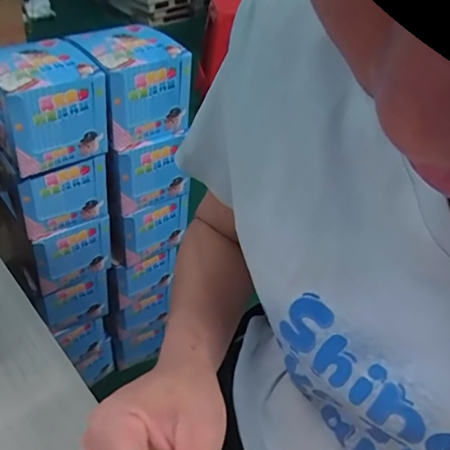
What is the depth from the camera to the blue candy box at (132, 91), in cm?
77.4
